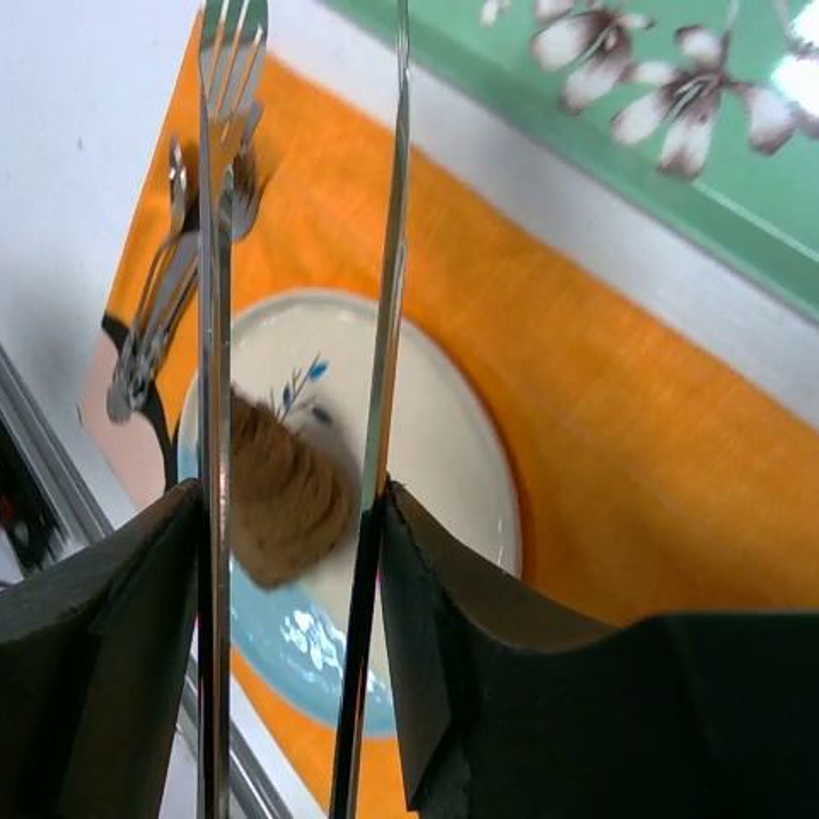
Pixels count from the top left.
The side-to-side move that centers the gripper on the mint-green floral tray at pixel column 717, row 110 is 12 cm right.
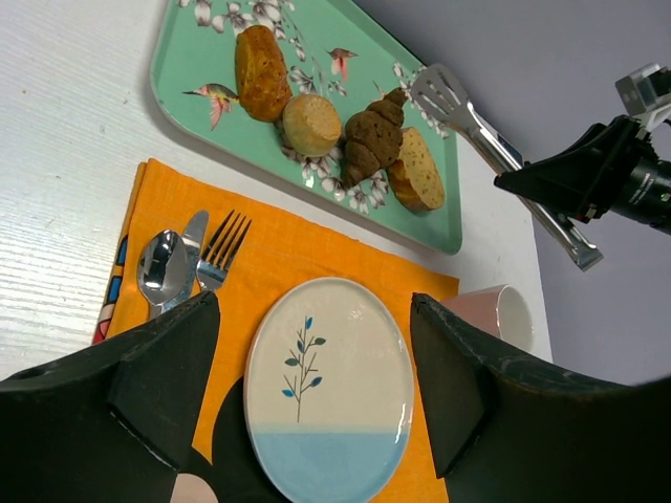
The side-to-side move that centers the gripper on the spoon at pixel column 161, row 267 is 12 cm left.
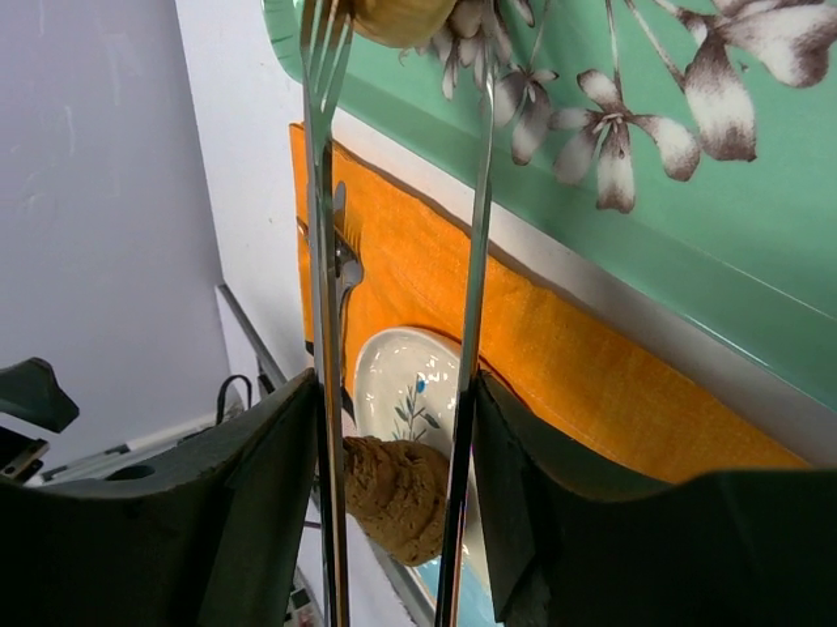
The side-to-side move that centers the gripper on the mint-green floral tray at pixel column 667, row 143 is 7 cm right.
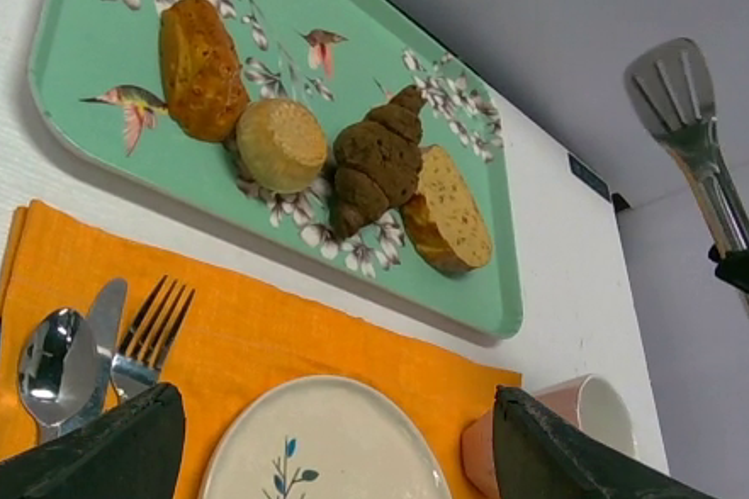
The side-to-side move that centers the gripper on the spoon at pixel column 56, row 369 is 14 cm left.
